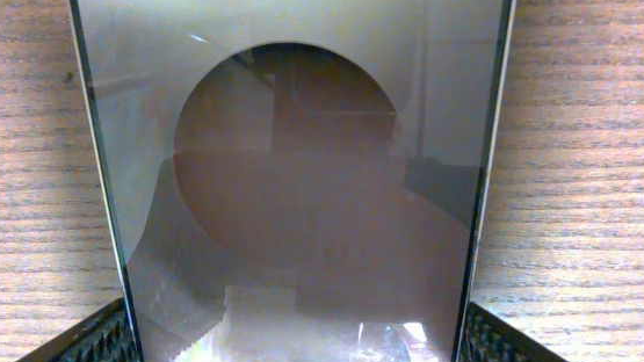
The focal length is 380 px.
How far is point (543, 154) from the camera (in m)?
0.082
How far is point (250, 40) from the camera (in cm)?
6.9
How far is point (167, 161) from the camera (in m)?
0.077
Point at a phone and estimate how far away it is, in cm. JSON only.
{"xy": [294, 96], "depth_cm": 7.3}
